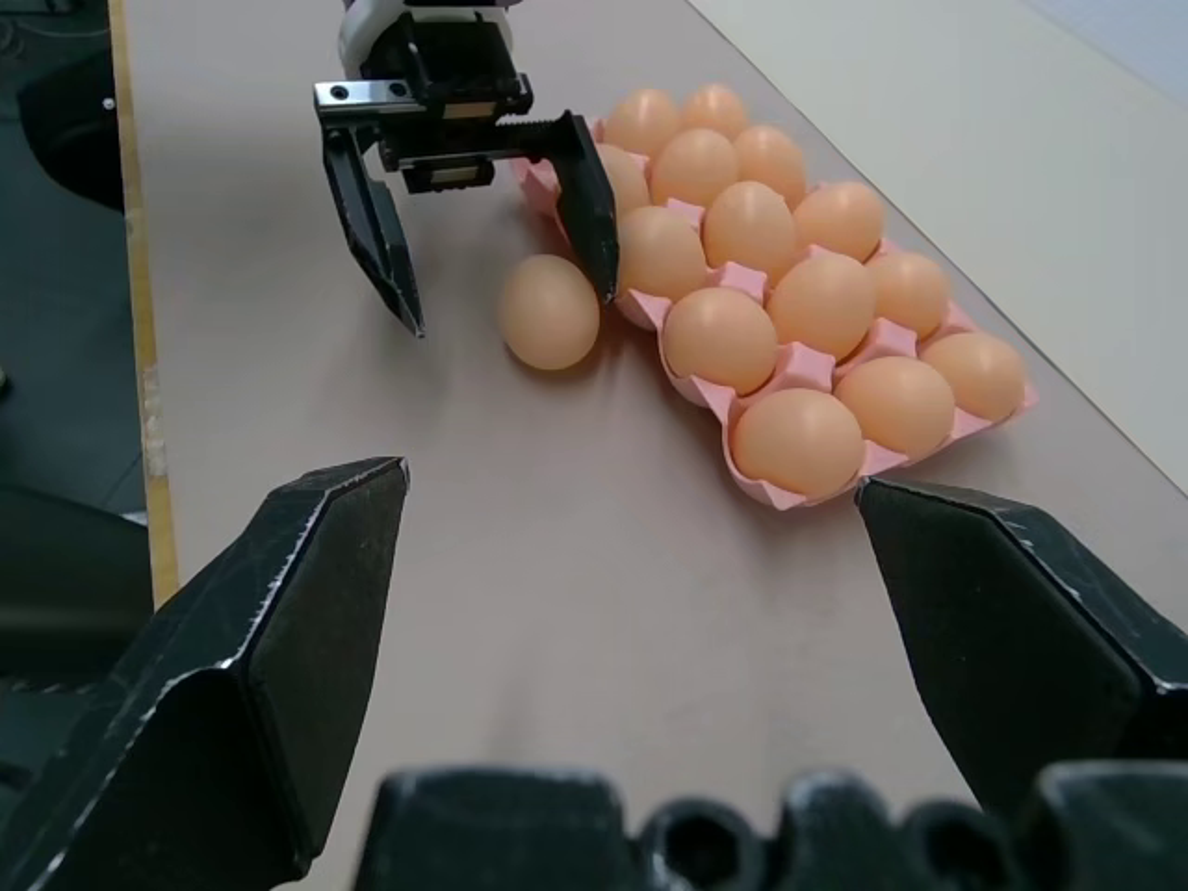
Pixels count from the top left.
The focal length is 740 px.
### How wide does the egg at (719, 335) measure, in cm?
4.2 centimetres

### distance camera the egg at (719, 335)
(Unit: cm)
25.6 centimetres

